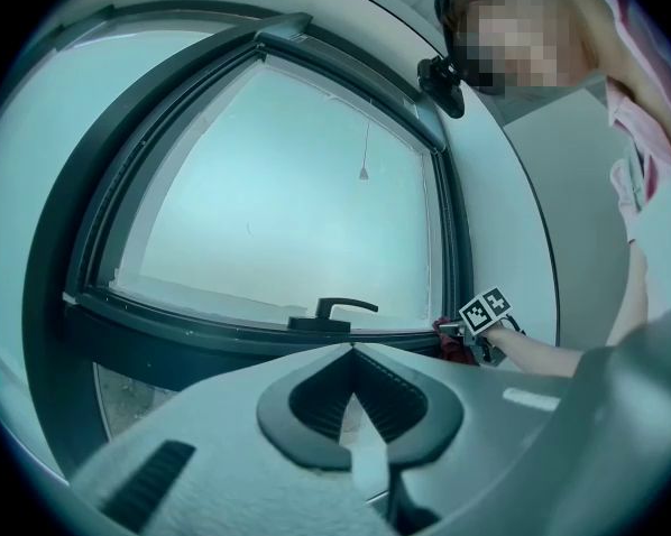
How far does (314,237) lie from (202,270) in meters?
0.22

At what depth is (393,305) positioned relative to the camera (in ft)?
1.40

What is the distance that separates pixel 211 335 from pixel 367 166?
0.54m

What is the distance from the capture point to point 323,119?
405 mm

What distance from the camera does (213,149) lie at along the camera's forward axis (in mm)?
269

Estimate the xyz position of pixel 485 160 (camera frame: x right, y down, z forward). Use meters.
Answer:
(0.582, -0.421, 0.451)

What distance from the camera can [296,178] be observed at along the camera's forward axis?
0.35m

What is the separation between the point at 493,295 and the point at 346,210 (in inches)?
14.88

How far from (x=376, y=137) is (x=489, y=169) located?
452 millimetres

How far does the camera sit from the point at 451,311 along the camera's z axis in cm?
43.9

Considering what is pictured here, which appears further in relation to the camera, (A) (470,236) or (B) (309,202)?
(A) (470,236)

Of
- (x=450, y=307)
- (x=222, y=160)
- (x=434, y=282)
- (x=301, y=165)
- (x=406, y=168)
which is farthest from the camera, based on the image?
(x=406, y=168)

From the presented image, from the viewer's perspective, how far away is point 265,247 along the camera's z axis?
0.30m

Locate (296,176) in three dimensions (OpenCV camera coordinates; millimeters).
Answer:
(-89, -204, 348)

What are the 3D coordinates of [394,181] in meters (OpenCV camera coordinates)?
(0.193, -0.289, 0.502)

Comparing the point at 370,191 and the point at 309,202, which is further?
the point at 370,191

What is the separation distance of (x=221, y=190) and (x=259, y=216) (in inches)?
3.68

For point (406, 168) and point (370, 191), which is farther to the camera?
point (406, 168)

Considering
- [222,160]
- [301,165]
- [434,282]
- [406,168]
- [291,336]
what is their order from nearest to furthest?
[291,336], [222,160], [301,165], [434,282], [406,168]

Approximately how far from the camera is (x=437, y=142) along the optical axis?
1.768 ft

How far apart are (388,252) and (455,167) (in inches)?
20.62

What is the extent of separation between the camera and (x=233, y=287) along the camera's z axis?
26.9cm

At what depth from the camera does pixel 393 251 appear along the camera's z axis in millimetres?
452
